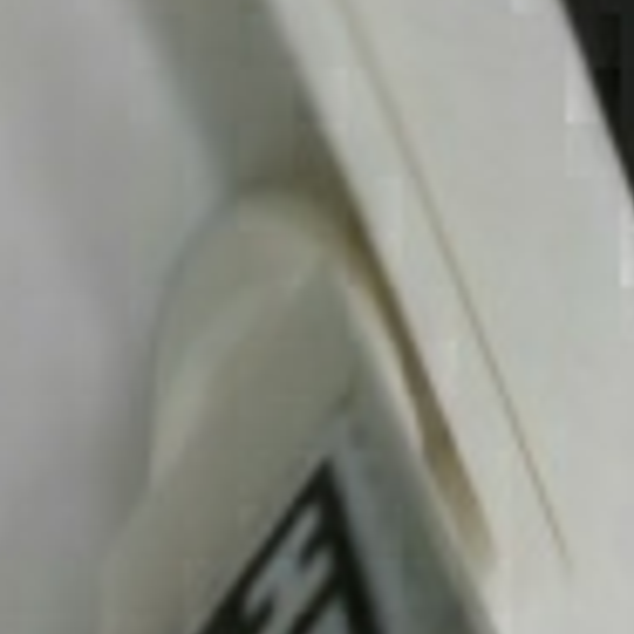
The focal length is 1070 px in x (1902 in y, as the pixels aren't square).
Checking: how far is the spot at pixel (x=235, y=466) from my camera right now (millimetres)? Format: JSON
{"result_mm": 104}
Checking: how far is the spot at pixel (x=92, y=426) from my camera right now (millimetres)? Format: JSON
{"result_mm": 152}
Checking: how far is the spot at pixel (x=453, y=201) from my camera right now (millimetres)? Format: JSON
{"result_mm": 126}
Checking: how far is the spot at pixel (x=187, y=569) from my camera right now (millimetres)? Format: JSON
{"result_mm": 100}
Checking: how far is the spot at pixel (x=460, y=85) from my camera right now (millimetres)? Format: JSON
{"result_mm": 123}
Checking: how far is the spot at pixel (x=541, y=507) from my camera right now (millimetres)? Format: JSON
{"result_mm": 133}
